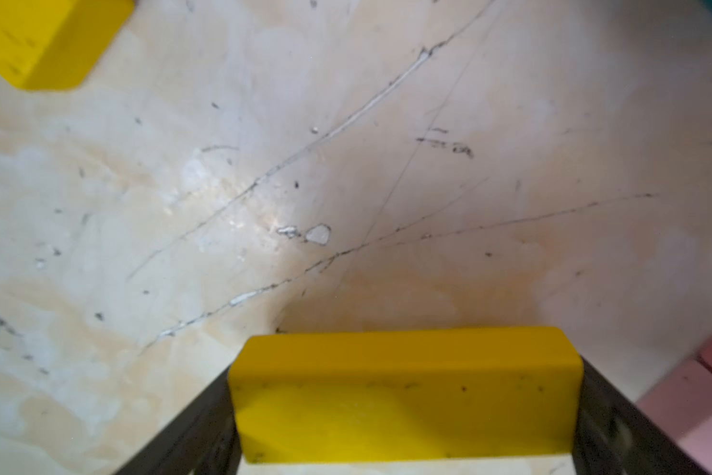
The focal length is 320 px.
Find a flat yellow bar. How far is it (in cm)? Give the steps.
Pixel: (405, 413)
Edge pixels: (233, 401), (579, 389)
Apparent size = √((579 - 233)² + (401 - 389)²) = 346 px
Real size ≈ 8.9 cm
Depth = focal length · real size / apparent size = 320 · 8.9 / 346 = 8.2 cm
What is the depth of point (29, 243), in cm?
9.8
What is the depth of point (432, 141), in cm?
8.9
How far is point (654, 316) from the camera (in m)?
0.103
